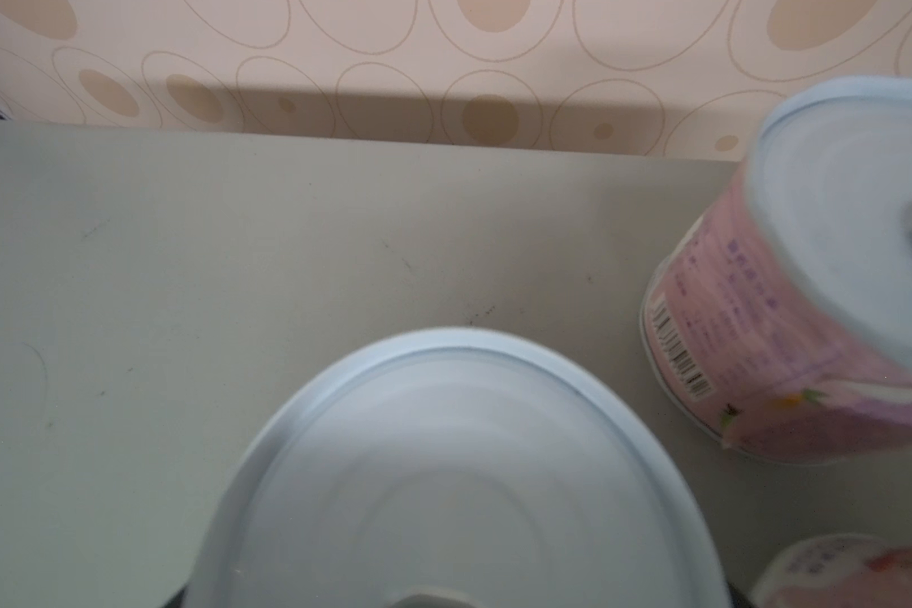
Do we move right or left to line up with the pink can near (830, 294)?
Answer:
right
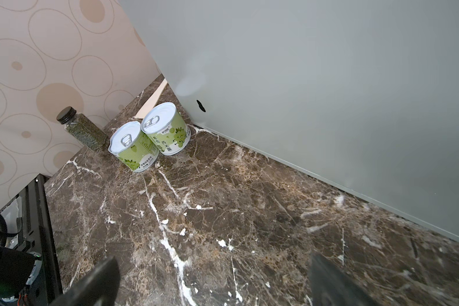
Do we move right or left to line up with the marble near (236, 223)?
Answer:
right
